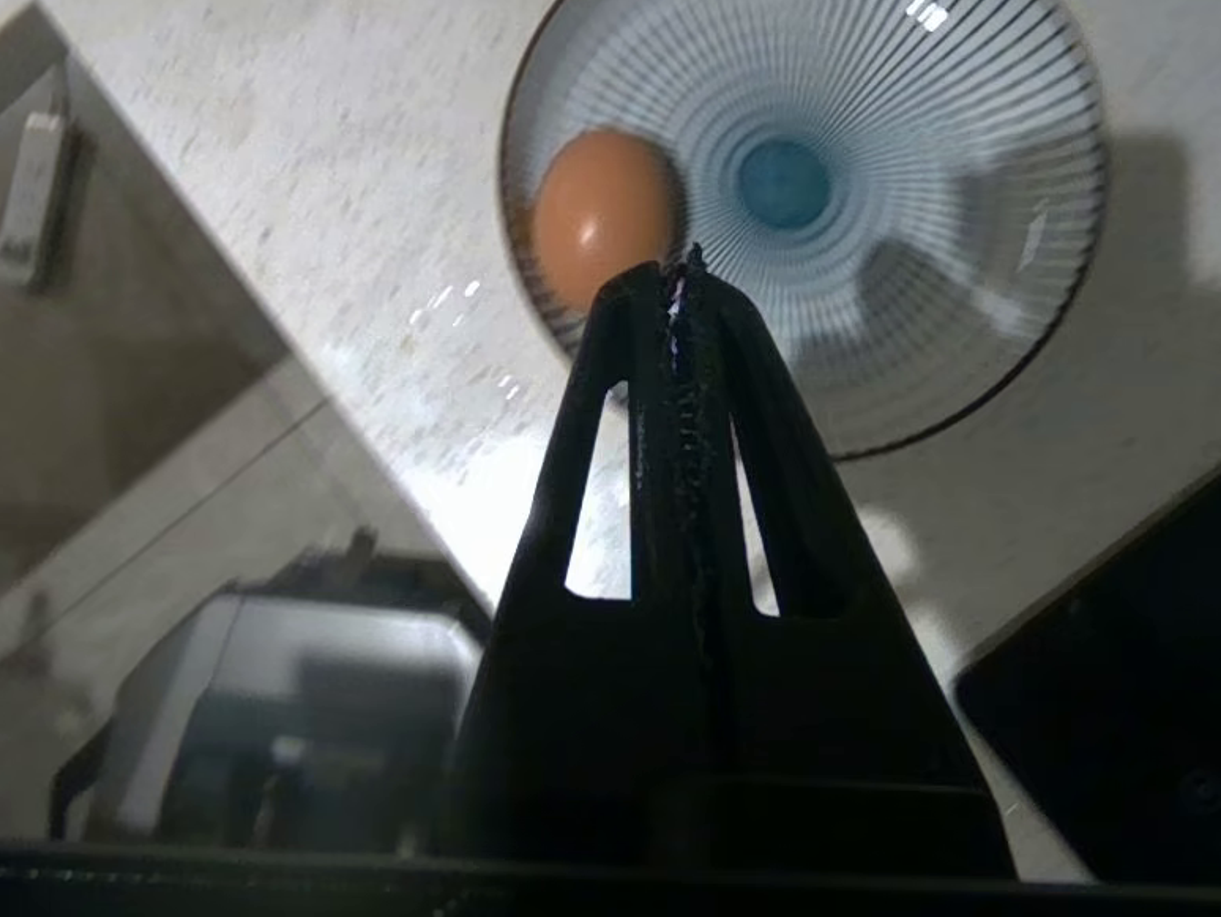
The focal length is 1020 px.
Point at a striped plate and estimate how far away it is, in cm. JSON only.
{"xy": [945, 67], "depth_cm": 31.8}
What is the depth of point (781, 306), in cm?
33.0
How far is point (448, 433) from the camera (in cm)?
35.4
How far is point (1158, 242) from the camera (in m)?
0.323
